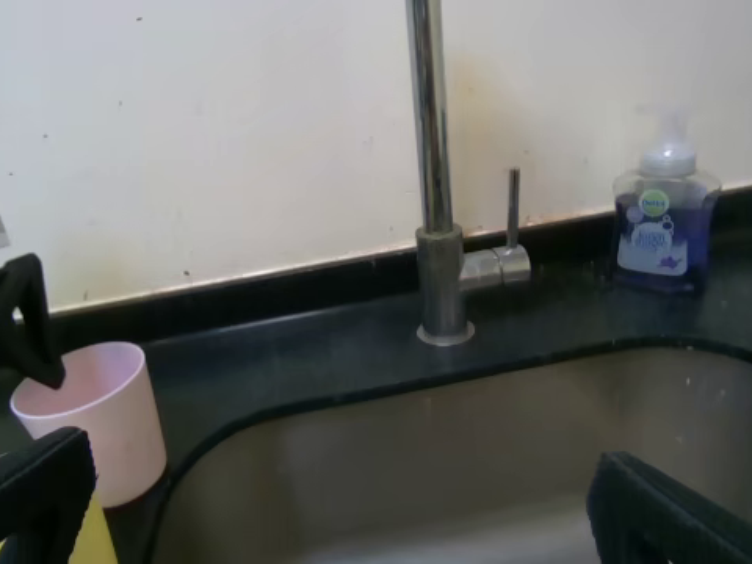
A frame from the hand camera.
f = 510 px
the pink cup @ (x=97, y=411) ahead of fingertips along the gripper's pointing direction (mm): 154
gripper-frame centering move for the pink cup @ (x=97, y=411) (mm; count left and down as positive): (+144, +127)
